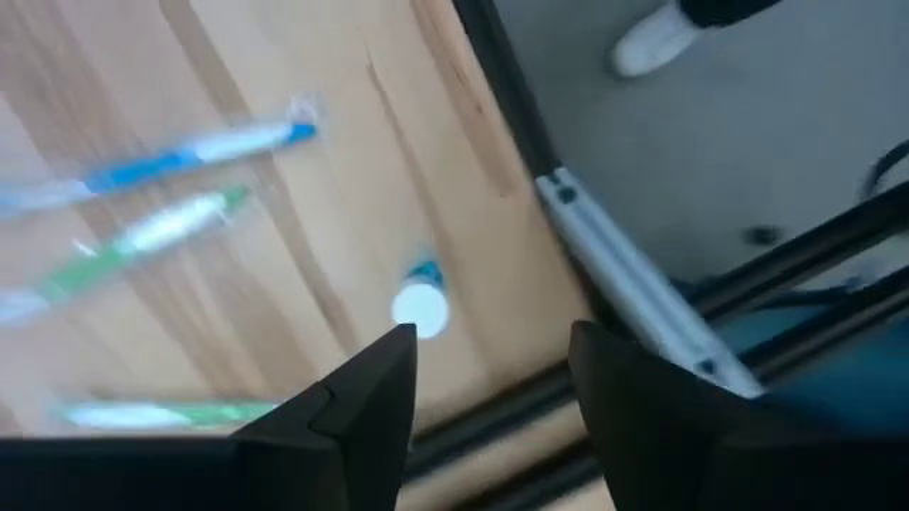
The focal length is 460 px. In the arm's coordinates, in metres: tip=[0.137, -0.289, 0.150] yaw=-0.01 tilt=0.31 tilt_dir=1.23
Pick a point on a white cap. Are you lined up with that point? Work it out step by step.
White cap: at (421, 303)
Where the gripper would land: (447, 276)
Offset right in the picture ≈ -0.018 m
Offset up in the picture ≈ -0.002 m
Picture right, in the arm's axes = (cos(yaw), sin(yaw)) = (cos(-0.01), sin(-0.01)) = (1.000, -0.010)
Picture up, in the arm's axes = (-sin(yaw), cos(yaw)) = (0.010, 1.000)
Move = offset right · picture right + offset up · picture up = -0.018 · (1.000, -0.010) + (-0.002) · (0.010, 1.000) = (-0.018, -0.002) m
Target = tip + move = (0.137, -0.289) + (-0.018, -0.002) = (0.119, -0.291) m
Distance to move = √((-0.018)² + (-0.002)²) = 0.018 m
Lined up (within 0.02 m)? 0.018 < 0.02, so yes
